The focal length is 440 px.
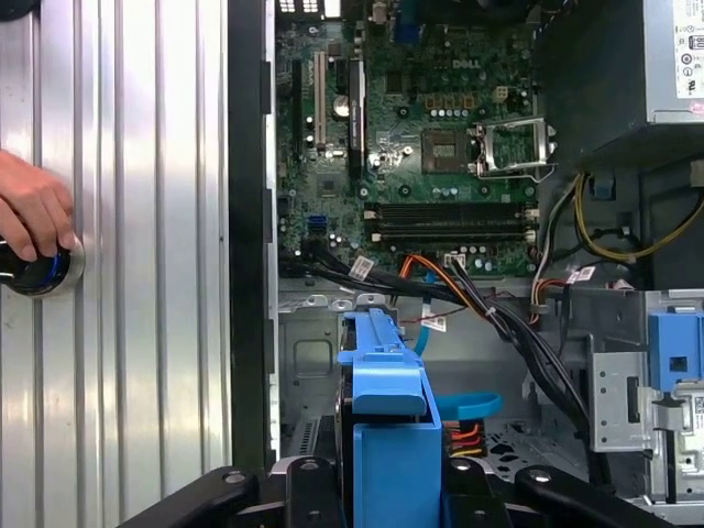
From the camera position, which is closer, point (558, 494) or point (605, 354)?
point (558, 494)

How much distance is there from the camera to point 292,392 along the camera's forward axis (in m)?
0.418

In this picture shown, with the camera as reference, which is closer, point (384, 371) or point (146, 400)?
point (384, 371)

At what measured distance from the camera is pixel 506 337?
354 mm

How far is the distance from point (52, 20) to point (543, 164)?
0.496m

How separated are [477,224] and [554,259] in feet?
0.284

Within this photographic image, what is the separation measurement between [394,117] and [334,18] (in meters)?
0.111

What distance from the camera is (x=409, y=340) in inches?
16.54

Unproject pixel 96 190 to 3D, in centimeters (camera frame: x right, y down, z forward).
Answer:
(-24.8, -7.6, 42.4)

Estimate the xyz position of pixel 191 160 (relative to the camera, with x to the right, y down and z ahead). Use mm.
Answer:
(-155, -107, 428)

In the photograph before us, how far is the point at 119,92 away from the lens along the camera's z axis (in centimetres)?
42.8

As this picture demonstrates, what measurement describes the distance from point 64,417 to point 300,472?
1.375 ft

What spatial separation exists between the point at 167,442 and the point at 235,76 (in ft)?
1.142

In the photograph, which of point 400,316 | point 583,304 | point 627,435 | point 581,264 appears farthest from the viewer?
point 581,264

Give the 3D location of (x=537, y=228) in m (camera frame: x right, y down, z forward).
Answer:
(0.171, -0.037, 0.396)

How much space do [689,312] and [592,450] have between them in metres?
0.102

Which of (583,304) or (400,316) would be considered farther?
(400,316)

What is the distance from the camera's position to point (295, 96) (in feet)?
1.337

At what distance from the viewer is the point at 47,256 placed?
0.386m

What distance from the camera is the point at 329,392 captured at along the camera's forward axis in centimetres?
41.8

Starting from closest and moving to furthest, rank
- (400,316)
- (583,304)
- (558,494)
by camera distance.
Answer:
(558,494)
(583,304)
(400,316)

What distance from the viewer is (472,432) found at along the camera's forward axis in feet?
0.892

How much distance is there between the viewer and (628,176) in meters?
0.422
